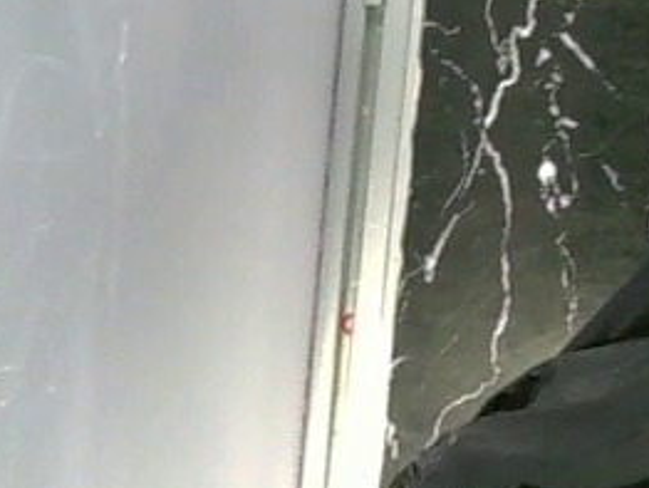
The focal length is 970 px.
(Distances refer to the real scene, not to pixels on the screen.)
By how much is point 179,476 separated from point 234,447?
0.123ft

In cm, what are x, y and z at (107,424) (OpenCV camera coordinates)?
(-6.3, 5.4, 29.1)

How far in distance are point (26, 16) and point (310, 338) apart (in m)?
0.206

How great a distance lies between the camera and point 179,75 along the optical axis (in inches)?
12.24

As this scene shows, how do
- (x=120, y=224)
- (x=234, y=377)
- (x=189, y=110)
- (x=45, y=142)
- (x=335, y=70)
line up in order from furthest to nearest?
(x=335, y=70), (x=234, y=377), (x=189, y=110), (x=120, y=224), (x=45, y=142)

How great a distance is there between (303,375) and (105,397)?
14.2 centimetres

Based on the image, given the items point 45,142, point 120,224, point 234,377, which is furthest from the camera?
point 234,377

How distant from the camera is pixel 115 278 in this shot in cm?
28.9

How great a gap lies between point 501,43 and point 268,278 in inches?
4.92

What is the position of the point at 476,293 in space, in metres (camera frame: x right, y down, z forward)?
(0.058, 0.019, 0.362)

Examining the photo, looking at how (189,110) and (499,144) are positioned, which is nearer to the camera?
(189,110)

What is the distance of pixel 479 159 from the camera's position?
364 millimetres

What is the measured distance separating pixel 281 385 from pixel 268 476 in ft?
0.126

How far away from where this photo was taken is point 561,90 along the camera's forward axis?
0.354 meters

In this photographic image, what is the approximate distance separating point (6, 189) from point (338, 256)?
0.603ft

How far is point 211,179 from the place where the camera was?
0.335m

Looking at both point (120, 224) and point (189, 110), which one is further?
point (189, 110)

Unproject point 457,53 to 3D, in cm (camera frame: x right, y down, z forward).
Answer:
(5.0, -7.1, 36.9)

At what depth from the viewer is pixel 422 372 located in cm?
36.9

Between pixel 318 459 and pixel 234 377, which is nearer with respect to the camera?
pixel 234 377

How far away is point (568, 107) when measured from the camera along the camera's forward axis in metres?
0.352

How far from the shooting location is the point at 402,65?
1.241 ft

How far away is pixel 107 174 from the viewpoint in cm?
28.2
